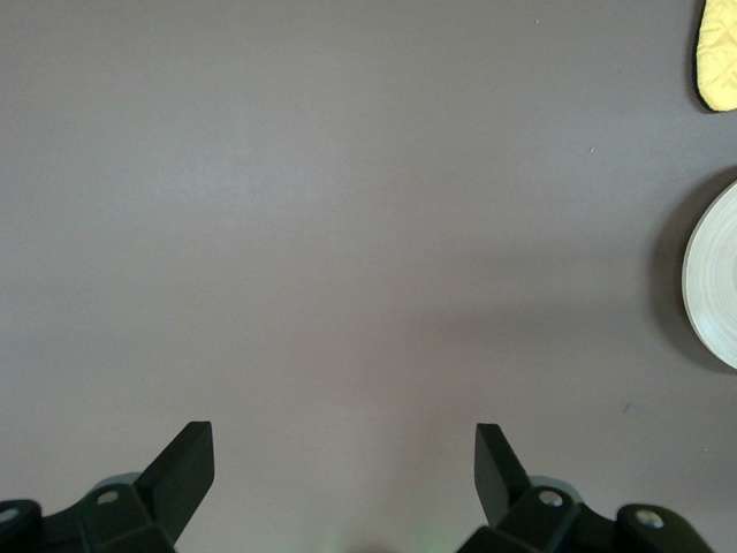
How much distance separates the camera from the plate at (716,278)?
599 millimetres.
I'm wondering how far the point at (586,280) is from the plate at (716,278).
167 millimetres.
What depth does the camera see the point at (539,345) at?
642 millimetres.
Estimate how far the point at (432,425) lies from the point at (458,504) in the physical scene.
137 millimetres.
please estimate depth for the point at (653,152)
598 millimetres.
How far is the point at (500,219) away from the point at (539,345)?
191 millimetres.
